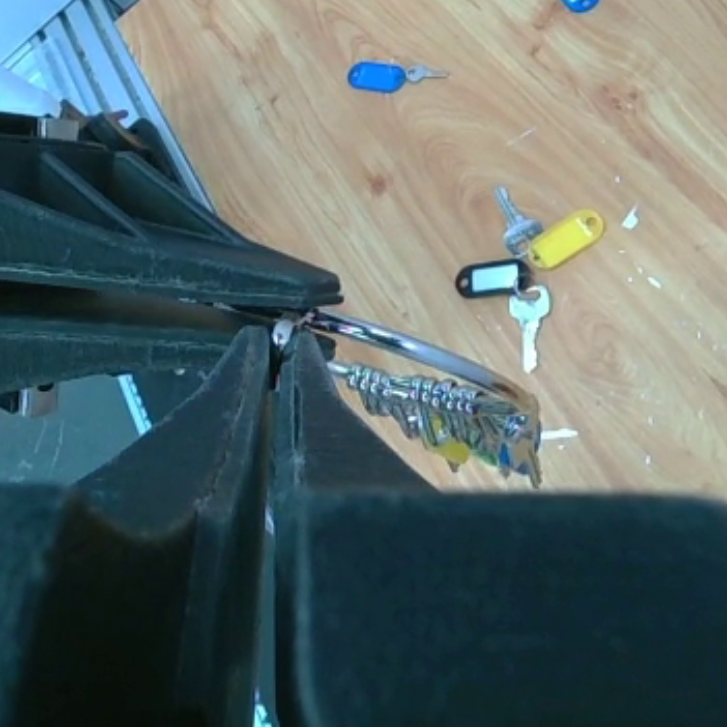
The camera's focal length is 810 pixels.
1. When the black-tagged key at [493, 278] is dragged toward the photo's centre, which side of it trails, right or left?
A. right
B. left
A. right
2. Looking through the wrist camera, on which side of the gripper would you not find the yellow-tagged key at [562, 239]: left or right?
A. left
B. right
A. left
3. From the middle of the image, which direction, right or left, should a sideways sweep go so that it reaches the border having never met the black-tagged key at [493, 278]?
A. left
B. right
A. left
